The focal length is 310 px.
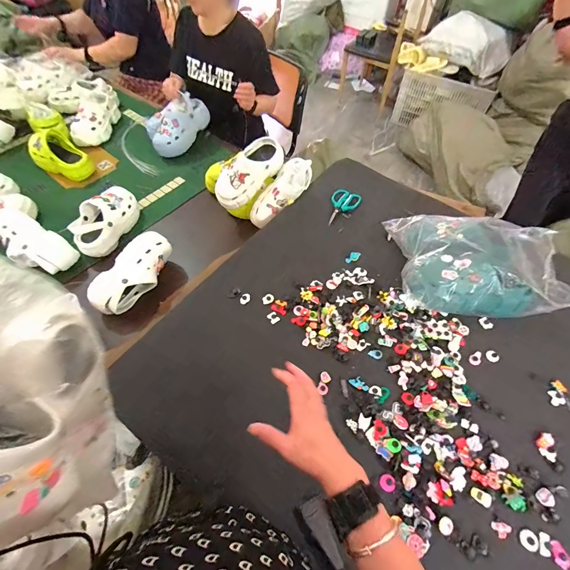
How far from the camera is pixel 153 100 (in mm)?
1648

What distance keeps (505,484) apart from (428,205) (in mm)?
692

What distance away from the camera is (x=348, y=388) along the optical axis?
642 millimetres

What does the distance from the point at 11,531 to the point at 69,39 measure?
7.285 ft

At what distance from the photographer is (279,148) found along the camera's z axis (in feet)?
3.098

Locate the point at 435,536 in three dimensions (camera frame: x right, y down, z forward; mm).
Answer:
(247, 411, 510)

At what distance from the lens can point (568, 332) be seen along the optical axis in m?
0.721

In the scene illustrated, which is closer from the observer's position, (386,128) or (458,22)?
(458,22)

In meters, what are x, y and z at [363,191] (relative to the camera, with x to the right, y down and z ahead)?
(0.241, -0.284, 0.950)

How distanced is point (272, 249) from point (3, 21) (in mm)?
1653

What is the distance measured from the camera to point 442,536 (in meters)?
0.508

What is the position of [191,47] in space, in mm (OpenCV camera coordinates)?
(-376, -957, 1252)

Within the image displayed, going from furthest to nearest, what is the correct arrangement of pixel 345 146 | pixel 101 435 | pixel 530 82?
pixel 345 146, pixel 530 82, pixel 101 435

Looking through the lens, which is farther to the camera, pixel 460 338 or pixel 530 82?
pixel 530 82

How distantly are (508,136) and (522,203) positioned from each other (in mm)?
1111

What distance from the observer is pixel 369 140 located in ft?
7.747

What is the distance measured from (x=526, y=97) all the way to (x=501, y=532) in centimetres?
231.8

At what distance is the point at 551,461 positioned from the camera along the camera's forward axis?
56.9 centimetres

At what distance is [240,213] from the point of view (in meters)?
0.995

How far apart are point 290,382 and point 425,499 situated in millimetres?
327

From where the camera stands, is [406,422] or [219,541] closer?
[219,541]

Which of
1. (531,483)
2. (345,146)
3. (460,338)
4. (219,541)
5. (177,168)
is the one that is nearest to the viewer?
(219,541)

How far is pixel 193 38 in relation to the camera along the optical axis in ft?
4.040
